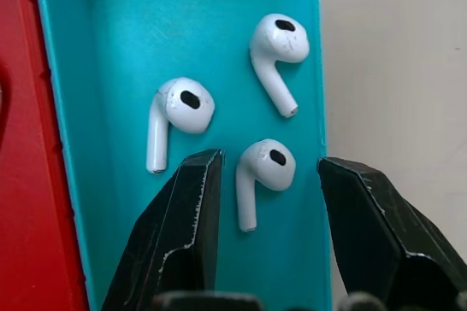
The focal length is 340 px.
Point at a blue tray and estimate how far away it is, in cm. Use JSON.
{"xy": [145, 12], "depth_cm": 10.3}
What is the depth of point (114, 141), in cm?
10.3
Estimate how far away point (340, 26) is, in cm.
11.1
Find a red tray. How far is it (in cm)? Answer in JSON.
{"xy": [20, 236], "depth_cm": 10.2}
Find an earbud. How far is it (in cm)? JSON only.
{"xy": [181, 103], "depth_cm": 9.6}
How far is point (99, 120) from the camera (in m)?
0.10
